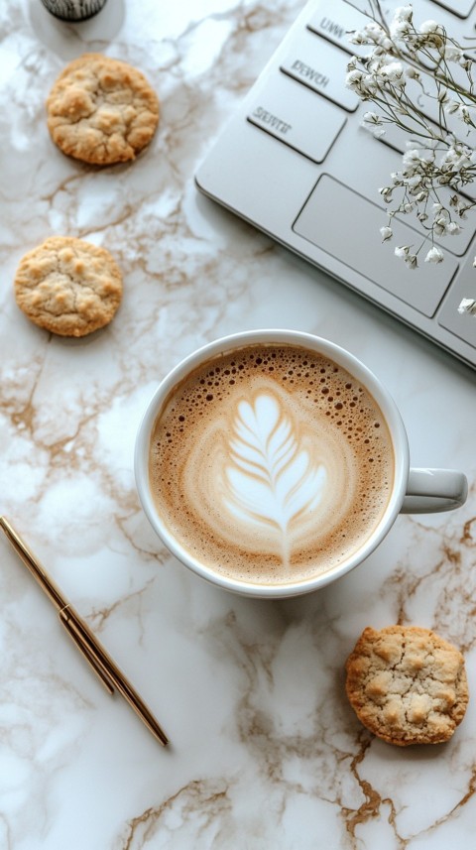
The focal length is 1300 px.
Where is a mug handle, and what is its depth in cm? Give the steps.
Pixel: (434, 491)
Edge pixels: (404, 498), (467, 483)
Apparent span = sqrt((467 - 404)^2 + (498 - 483)^2) = 65 px
Physical span: about 2.5 cm
Depth = focal length * physical span / apparent span = 1300 * 2.5 / 65 = 50.0 cm
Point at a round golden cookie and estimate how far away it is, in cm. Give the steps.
Pixel: (407, 684)
Edge pixels: (357, 641), (455, 727)
Apparent span = sqrt((455 - 357)^2 + (727 - 641)^2) = 130 px
Physical span: about 5.4 cm
Depth = focal length * physical span / apparent span = 1300 * 5.4 / 130 = 54.0 cm
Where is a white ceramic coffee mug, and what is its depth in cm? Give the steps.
Pixel: (400, 493)
Edge pixels: (138, 439), (465, 493)
Apparent span = sqrt((465 - 138)^2 + (493 - 439)^2) = 331 px
Physical span: about 12.9 cm
Depth = focal length * physical span / apparent span = 1300 * 12.9 / 331 = 50.7 cm
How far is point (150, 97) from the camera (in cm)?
56.6
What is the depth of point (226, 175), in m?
0.55
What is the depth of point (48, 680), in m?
0.54
